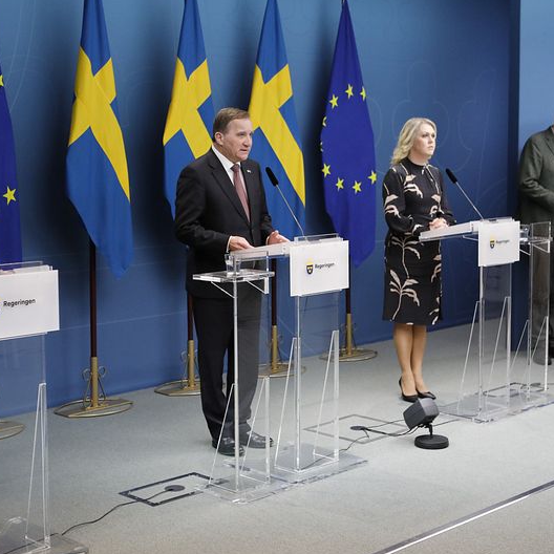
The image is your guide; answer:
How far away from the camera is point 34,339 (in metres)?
3.57

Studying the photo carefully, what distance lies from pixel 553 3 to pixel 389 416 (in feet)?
12.0

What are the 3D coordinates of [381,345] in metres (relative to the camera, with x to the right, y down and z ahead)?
(0.82, 0.54, 7.93)

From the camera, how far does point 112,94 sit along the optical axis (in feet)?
19.4

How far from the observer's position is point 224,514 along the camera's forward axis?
4.16 m

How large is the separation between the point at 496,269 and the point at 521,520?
205cm

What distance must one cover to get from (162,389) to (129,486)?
193 centimetres

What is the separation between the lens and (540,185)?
23.9 feet

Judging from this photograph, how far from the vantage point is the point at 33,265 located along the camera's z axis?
11.8ft

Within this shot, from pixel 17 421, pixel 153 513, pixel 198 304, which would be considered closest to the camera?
pixel 17 421

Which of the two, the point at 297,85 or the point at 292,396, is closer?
the point at 292,396

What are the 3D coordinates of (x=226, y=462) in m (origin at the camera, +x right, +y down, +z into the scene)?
(-0.24, 0.87, 4.74)

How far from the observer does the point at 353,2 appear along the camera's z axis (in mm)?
7729

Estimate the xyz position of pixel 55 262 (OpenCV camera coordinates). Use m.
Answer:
(-1.33, -0.08, 6.06)

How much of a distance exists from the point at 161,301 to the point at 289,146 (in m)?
1.38

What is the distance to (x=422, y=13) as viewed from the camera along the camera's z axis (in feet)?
27.2

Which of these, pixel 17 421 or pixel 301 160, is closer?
pixel 17 421

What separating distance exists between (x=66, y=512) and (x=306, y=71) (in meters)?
4.23

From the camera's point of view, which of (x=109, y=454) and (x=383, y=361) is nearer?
(x=109, y=454)

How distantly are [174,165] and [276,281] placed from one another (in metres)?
1.93

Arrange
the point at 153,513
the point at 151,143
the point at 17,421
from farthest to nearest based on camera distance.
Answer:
the point at 151,143
the point at 153,513
the point at 17,421

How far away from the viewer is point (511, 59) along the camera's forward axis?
754 cm

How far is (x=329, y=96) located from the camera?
288 inches
